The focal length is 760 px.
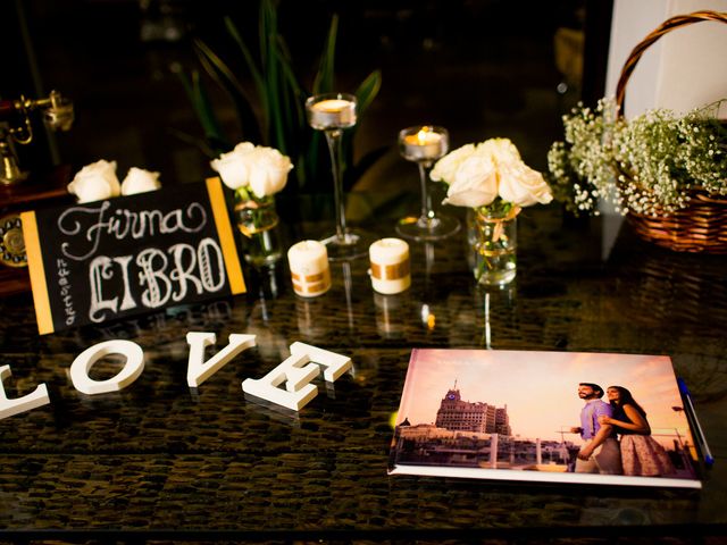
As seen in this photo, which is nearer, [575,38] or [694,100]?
[694,100]

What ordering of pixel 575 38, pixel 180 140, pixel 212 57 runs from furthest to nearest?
pixel 180 140, pixel 575 38, pixel 212 57

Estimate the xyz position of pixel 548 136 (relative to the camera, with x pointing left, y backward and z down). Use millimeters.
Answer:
(-802, -3291, -589)

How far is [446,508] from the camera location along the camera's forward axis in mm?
799

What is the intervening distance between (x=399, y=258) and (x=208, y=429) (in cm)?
40

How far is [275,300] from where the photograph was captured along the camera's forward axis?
1.23 meters

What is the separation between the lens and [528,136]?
129 inches

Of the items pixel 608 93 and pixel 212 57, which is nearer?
pixel 608 93

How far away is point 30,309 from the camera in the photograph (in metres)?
1.26

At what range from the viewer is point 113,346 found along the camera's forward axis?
1122 mm

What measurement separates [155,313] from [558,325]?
0.63m

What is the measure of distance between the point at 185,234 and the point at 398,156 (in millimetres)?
2149

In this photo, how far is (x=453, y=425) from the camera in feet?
2.93

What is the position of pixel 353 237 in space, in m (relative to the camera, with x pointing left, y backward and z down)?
(0.02, -1.38, -0.06)

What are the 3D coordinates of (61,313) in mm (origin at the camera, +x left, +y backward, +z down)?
(465, -1169, 64)

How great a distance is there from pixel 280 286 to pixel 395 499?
530 mm

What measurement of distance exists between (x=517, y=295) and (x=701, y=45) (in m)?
0.50

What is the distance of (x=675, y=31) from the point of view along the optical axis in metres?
1.22

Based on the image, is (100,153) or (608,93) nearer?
(608,93)

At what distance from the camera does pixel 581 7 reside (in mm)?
3682

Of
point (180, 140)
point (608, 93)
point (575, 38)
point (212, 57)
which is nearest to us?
point (608, 93)

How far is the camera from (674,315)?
1.09 metres

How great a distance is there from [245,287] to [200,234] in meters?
0.11
